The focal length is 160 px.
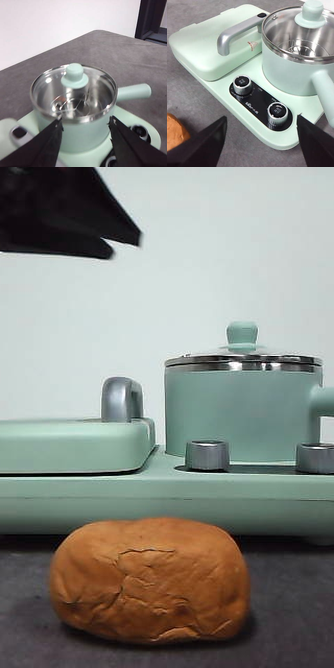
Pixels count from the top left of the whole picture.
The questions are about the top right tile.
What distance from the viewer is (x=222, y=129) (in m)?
0.110

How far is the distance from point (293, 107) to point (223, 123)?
0.600 feet

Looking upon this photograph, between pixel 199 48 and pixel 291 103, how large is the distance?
216 mm

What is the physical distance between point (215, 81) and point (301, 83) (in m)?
0.165

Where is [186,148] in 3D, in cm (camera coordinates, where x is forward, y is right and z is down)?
(8.1, -3.2, 3.2)

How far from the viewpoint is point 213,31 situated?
14.70 inches

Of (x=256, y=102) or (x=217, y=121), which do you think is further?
(x=256, y=102)

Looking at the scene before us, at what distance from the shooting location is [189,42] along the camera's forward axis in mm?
349

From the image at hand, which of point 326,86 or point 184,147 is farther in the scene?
point 326,86

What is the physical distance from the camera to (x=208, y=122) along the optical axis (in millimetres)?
322

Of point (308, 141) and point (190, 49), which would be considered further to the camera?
point (190, 49)

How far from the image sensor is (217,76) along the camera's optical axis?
31.1 cm

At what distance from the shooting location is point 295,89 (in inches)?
10.77

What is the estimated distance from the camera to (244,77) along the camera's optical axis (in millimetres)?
291

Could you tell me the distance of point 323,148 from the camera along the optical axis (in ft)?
0.250

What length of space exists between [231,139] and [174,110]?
0.141 meters

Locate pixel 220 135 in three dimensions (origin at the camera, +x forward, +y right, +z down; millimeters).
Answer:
(107, -20, 35)
